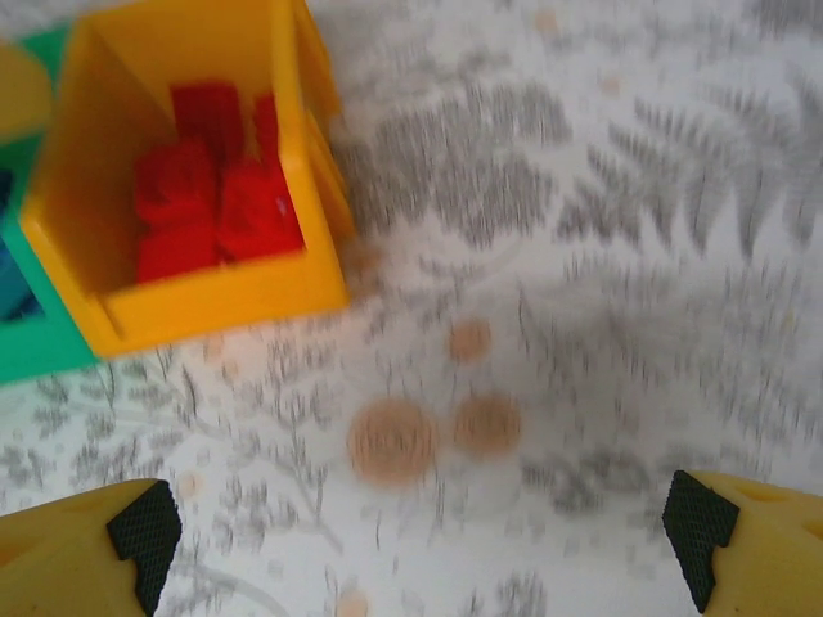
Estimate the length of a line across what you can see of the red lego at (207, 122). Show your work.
Actual span ≈ 3.6 cm
Edge pixels: (178, 127), (242, 118)
Span in the image = √((242 - 178)² + (127 - 118)²) = 65 px
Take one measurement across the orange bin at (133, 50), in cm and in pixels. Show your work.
Actual span ≈ 12.7 cm
Edge pixels: (25, 199), (326, 137)
Span in the image = √((326 - 25)² + (199 - 137)²) = 307 px
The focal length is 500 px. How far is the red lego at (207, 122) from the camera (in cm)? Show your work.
Distance from the camera = focal length × actual span / span in the image = 500 × 3.6 / 65 = 27.7 cm
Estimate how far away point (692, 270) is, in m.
0.22
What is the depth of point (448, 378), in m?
0.22
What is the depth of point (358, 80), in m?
0.31
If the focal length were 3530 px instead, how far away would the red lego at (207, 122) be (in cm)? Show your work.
Distance from the camera = focal length × actual span / span in the image = 3530 × 3.6 / 65 = 195.5 cm
